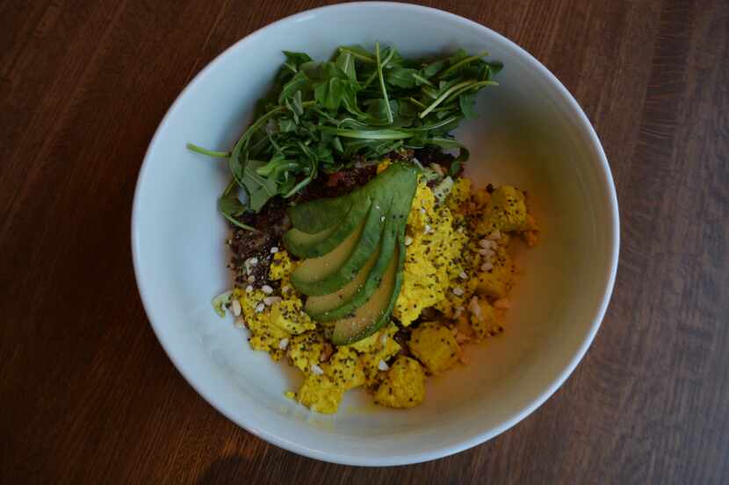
**Question:** From end to end, how long is the green leafy greens?
Options: 37 mm | 72 mm | 143 mm
**Answer:** 143 mm

**Question:** What's the end-to-end length of the scrambled tofu at <429, 287>?
Options: 268 mm | 138 mm
**Answer:** 138 mm

**Question:** Estimate depth: the scrambled tofu at <429, 287>.
Options: 303 mm | 604 mm
**Answer:** 303 mm

**Question:** How wide is the turmeric tofu chunk at <402, 384> where the fingers would close on it?
Options: 51 mm | 23 mm
**Answer:** 23 mm

**Question:** Figure out the length of the green herb stem at <382, 84>.
Options: 13 mm | 37 mm | 22 mm
**Answer:** 37 mm

